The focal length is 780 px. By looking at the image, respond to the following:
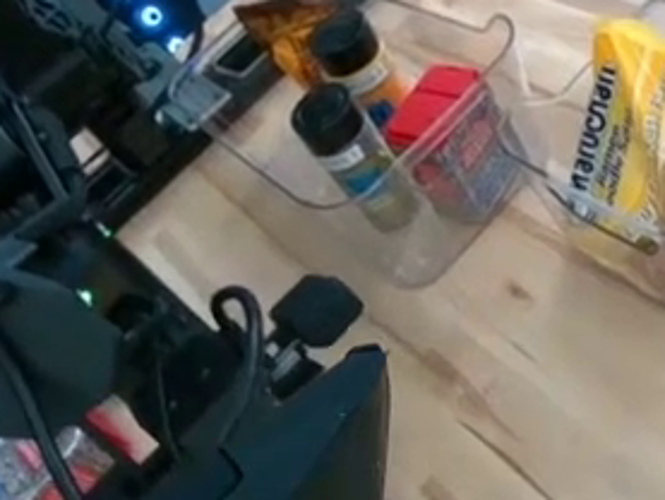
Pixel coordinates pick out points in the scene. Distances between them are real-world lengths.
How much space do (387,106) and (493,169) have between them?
3.86 inches

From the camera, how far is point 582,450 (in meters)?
0.400

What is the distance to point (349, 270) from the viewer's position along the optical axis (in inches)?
22.29

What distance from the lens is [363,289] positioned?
0.548m

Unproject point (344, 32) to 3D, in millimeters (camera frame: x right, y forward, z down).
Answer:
(10, 531, -145)

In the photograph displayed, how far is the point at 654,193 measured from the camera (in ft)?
1.289

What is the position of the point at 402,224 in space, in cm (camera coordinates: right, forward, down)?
(4.5, 49.0, -1.6)

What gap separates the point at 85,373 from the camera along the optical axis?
0.327 m

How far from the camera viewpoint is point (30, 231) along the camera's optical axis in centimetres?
36.0

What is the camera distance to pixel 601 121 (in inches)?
16.28

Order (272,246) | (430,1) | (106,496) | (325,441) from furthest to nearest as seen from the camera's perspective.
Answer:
1. (430,1)
2. (272,246)
3. (106,496)
4. (325,441)

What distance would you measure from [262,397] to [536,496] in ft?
0.509

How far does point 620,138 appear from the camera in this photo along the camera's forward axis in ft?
1.326

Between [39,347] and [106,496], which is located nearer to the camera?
[39,347]

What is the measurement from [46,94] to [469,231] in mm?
346

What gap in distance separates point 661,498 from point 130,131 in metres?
0.533

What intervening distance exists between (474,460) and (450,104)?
0.700ft

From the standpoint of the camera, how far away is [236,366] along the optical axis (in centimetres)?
37.1

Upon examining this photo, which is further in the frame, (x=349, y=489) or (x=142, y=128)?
(x=142, y=128)

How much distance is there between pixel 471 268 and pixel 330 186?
164 mm

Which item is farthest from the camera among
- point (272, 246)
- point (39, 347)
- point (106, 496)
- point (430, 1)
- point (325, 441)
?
point (430, 1)

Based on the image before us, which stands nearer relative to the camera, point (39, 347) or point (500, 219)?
point (39, 347)

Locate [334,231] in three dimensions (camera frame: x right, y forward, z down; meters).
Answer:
(0.004, 0.598, -0.014)
